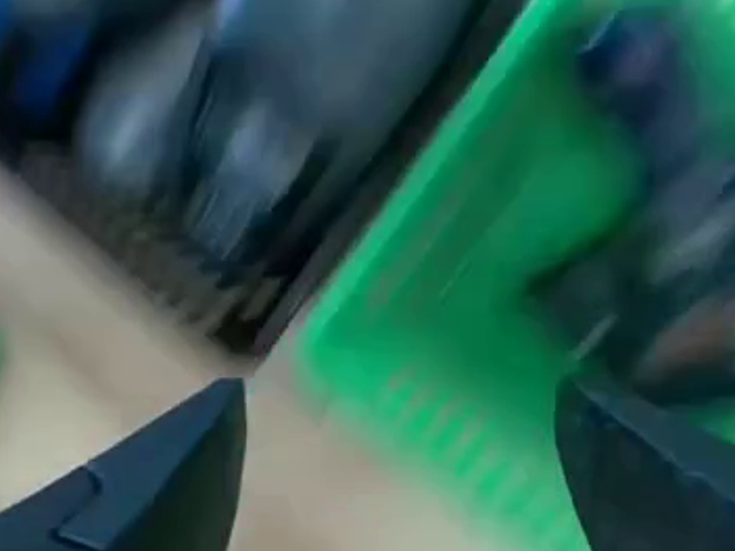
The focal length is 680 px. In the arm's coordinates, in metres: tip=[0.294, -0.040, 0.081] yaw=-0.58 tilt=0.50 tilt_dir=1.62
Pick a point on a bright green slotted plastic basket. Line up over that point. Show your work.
Bright green slotted plastic basket: pixel (502, 241)
Spot straight below the gripper: (487, 378)
Error right in the picture: about 0.005 m
Error up in the picture: about 0.039 m
Picture right, in the arm's axes = (cos(yaw), sin(yaw)) = (cos(-0.58), sin(-0.58)) = (0.836, -0.548)
Picture up, in the arm's axes = (-sin(yaw), cos(yaw)) = (0.548, 0.836)
Move = error right * picture right + error up * picture up = 0.005 * (0.836, -0.548) + 0.039 * (0.548, 0.836) = (0.026, 0.030) m
Goal = tip + move = (0.294, -0.040) + (0.026, 0.030) = (0.320, -0.010) m
Length of the move = sqrt(0.026^2 + 0.030^2) = 0.040 m
Lined up before the move (within 0.02 m)? 0.040 >= 0.02, so no
